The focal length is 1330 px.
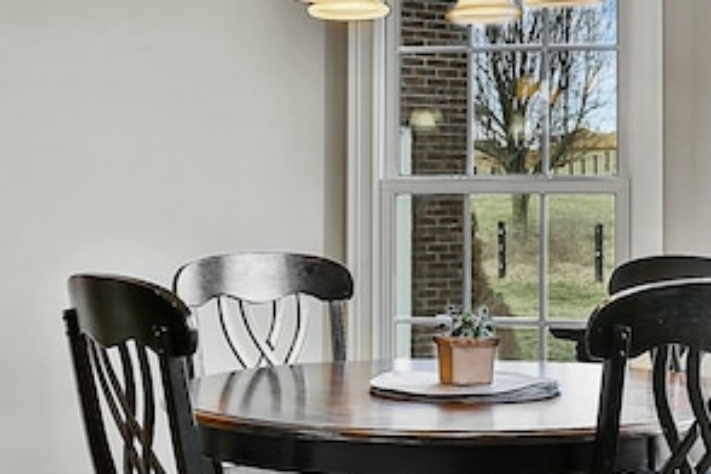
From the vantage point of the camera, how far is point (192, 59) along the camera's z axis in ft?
14.0

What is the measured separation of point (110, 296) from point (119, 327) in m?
0.05

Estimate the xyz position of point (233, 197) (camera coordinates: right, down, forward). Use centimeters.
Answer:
(-39, -13, 434)

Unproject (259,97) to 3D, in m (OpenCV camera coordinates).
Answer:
(-0.31, -0.45, 4.38)

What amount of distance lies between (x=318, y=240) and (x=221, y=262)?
1.04 m

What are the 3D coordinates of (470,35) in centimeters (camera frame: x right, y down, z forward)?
(37, -65, 428)

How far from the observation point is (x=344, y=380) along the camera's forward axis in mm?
2885

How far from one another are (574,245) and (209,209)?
117 cm

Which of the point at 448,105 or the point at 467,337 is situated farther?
the point at 448,105

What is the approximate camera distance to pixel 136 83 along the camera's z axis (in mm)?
4167

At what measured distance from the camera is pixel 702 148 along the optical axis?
154 inches

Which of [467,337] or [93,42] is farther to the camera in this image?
[93,42]

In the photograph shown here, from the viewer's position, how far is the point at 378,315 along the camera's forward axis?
436 centimetres

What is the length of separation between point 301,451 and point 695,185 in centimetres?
209

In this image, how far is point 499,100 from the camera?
4239mm

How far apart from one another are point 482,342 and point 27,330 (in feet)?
5.90

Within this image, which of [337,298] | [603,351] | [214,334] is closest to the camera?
[603,351]

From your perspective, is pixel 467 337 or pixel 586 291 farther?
pixel 586 291

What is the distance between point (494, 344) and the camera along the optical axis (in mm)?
2695

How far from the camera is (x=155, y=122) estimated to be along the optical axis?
4.20m

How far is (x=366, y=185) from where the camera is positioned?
438cm

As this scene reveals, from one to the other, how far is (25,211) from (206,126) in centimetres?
63

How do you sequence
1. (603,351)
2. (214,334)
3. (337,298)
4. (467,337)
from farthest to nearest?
1. (214,334)
2. (337,298)
3. (467,337)
4. (603,351)
